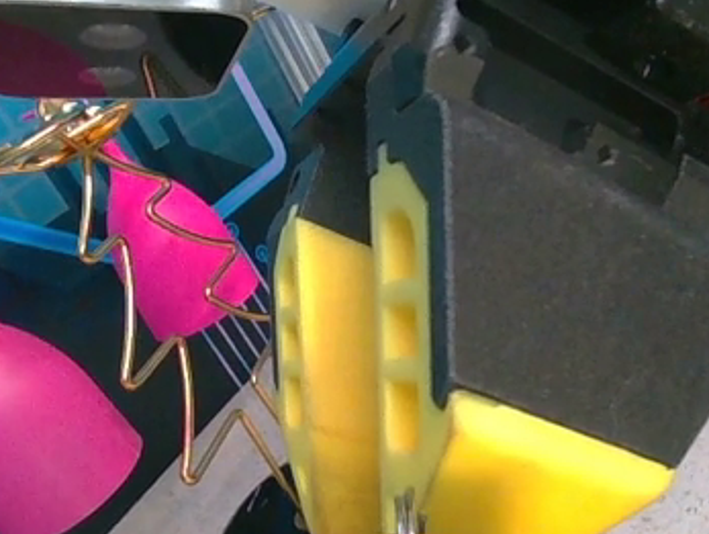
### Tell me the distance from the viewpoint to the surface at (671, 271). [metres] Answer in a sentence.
Seen from the camera, the surface at (671, 271) lies at a depth of 0.105 m.

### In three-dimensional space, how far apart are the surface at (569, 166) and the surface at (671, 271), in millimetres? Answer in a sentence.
Measured point to point, the surface at (569, 166) and the surface at (671, 271) are 20 mm apart.

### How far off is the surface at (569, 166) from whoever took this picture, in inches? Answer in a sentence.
Along the camera's viewing axis, the surface at (569, 166) is 4.0 in out.

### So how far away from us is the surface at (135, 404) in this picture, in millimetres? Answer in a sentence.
The camera sees the surface at (135, 404) at a depth of 693 mm.

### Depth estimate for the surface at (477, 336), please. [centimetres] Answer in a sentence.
The surface at (477, 336) sits 9.5 cm from the camera.

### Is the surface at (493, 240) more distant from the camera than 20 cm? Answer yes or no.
No.

